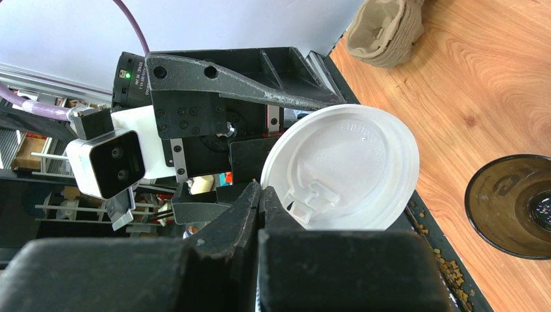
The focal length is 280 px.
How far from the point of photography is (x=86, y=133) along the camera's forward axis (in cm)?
17.9

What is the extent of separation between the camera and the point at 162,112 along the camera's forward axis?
0.195 meters

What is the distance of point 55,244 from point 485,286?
42.9 centimetres

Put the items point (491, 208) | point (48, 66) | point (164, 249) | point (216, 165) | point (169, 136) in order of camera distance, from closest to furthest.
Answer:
point (164, 249), point (169, 136), point (216, 165), point (491, 208), point (48, 66)

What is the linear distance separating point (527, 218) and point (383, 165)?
0.862 ft

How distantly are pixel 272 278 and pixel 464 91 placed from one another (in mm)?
452

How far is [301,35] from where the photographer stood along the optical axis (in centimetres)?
67.6

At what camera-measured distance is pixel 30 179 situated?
9.549 ft

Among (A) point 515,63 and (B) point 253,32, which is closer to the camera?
(A) point 515,63

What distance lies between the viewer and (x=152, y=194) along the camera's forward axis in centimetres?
351.4

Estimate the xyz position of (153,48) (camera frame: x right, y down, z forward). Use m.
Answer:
(-0.268, -0.239, 0.624)

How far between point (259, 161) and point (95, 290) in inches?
7.83

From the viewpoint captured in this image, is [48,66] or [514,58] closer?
[514,58]

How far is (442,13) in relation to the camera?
43.0cm

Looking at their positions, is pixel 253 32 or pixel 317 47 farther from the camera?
pixel 317 47

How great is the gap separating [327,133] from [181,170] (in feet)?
0.425

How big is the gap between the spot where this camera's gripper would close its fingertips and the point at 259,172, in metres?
0.084

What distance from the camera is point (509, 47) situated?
346mm

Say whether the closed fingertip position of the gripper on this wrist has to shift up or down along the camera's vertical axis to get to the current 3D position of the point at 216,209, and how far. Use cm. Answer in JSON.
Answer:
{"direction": "down", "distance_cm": 2.5}

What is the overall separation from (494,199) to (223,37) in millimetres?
584

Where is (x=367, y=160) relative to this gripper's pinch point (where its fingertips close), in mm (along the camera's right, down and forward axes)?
(60, -14, 11)

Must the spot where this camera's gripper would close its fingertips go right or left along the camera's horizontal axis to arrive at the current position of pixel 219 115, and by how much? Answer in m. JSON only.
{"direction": "left", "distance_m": 0.034}

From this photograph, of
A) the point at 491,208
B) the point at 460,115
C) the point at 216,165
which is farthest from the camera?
the point at 460,115

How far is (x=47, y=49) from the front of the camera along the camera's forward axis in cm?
57.7

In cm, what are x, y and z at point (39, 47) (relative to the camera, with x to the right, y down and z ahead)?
(-48.3, -22.1, 57.3)

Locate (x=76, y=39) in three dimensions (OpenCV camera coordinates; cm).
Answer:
(-40.7, -23.8, 57.3)

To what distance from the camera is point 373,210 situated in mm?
166
